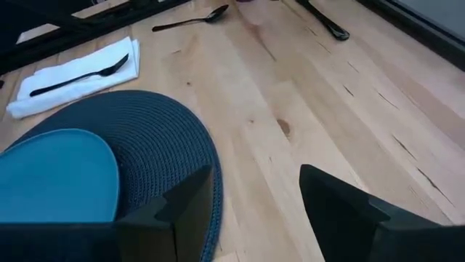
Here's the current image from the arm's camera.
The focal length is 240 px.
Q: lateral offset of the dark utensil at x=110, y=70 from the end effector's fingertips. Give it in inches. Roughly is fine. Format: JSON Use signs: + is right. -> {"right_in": -9}
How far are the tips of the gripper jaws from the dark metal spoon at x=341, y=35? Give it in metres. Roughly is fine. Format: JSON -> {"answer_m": 0.34}
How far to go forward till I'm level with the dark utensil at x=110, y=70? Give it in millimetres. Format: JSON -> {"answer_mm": 347}
